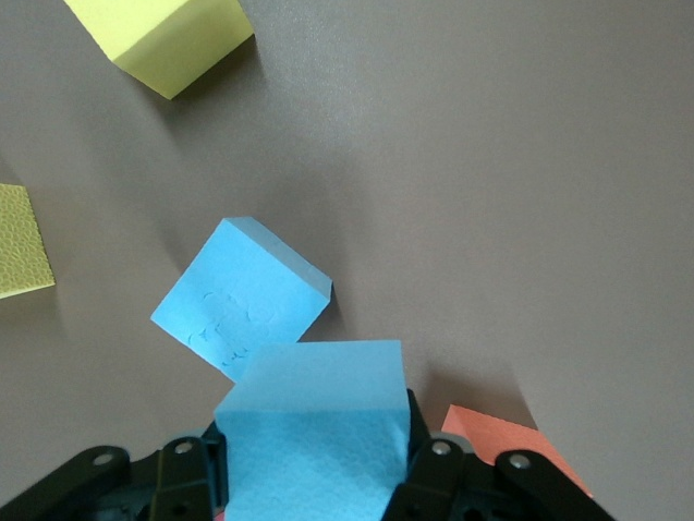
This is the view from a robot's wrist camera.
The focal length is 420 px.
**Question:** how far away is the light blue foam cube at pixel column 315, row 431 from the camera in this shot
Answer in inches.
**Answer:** Estimated at 4.7 in.

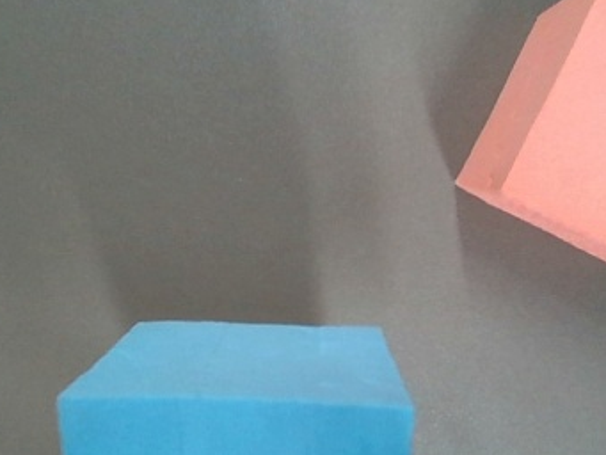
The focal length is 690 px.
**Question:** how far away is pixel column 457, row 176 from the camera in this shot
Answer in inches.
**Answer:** Estimated at 9.1 in.

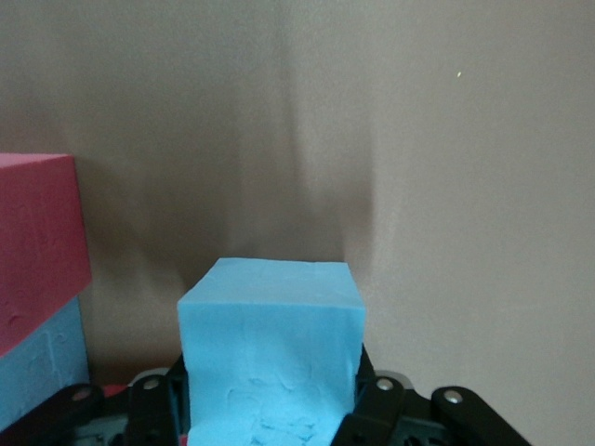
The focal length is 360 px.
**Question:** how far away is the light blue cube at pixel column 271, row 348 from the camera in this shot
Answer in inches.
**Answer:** Estimated at 4.6 in.

